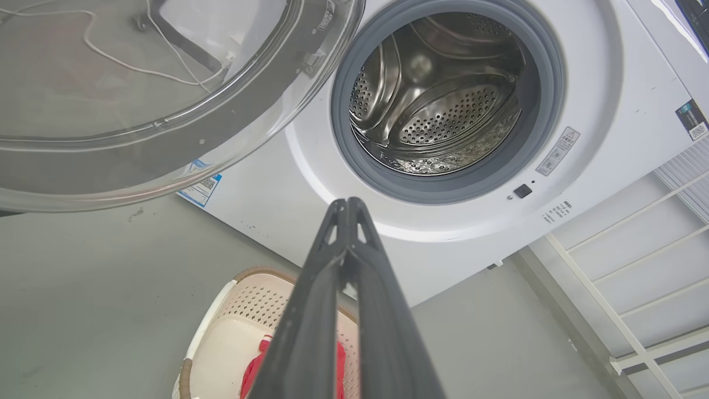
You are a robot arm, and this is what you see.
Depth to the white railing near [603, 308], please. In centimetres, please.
It's 160.3 cm away.
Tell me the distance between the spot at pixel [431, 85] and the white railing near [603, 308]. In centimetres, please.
That's roughly 173.2 cm.
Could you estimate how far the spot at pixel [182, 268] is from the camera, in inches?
Approximately 21.5 in.
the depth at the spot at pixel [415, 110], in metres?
About 0.830 m.
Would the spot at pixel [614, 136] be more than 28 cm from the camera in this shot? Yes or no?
yes
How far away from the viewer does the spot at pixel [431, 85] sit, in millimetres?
Around 783 mm.
